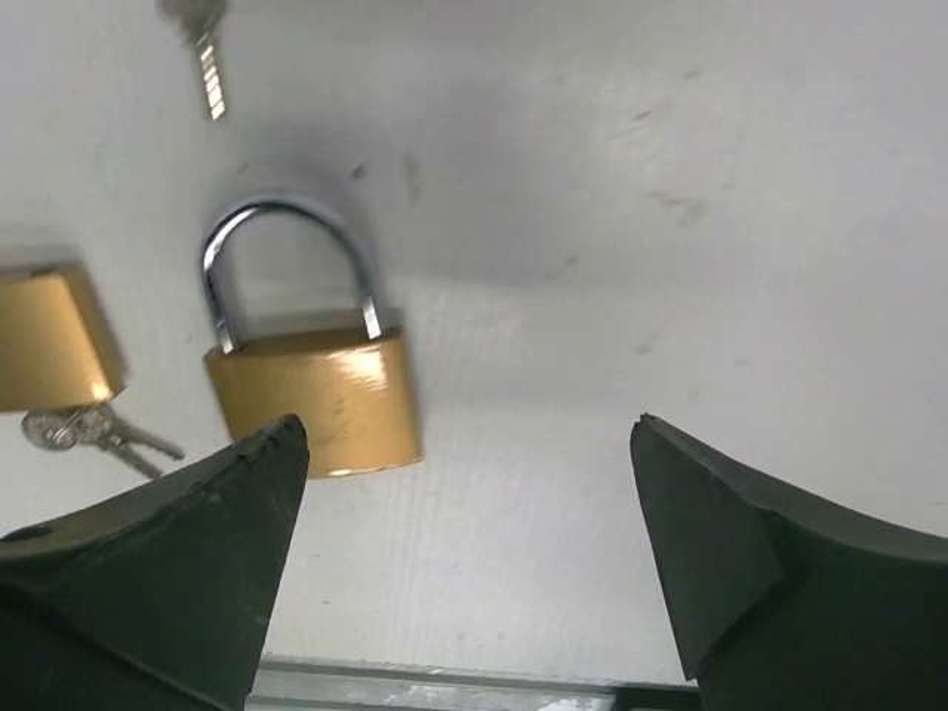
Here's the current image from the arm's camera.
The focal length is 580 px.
- Figure out whether the brass padlock seen at (x=344, y=378) lies left or right of the hand.
- Left
- How far should I advance the hand so its fingertips are level with the brass padlock seen at (x=344, y=378)? Roughly is fine.
- 4 centimeters
